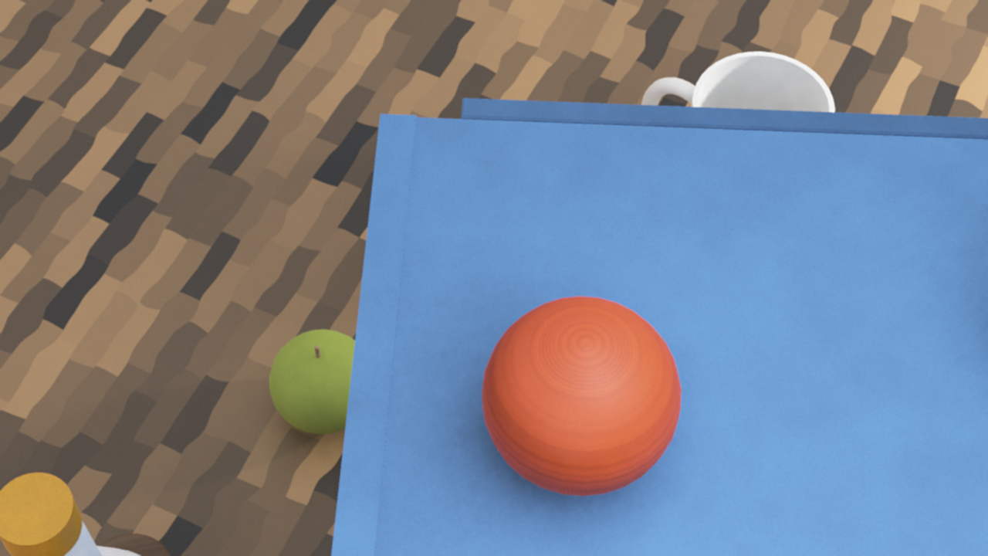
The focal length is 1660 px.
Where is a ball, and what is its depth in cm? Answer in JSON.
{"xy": [581, 396], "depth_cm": 44.5}
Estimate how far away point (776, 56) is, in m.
0.999
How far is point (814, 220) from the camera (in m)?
0.544
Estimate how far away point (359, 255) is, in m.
1.051
